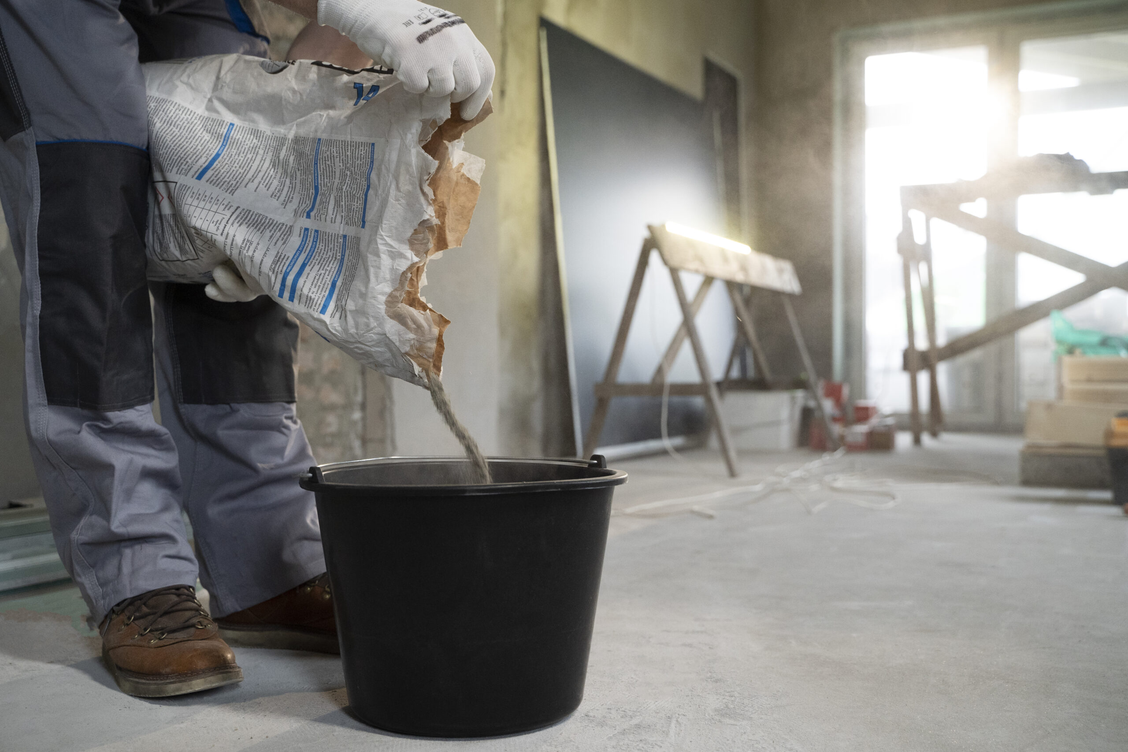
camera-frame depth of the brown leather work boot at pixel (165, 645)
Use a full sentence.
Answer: From the viewpoint of this photo, the brown leather work boot at pixel (165, 645) is 1.49 m away.
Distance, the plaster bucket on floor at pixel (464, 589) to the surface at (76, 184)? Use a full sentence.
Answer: From the plaster bucket on floor at pixel (464, 589) to the surface at (76, 184) it is 0.68 m.
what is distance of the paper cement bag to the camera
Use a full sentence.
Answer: The range from the camera to the paper cement bag is 1.46 m.
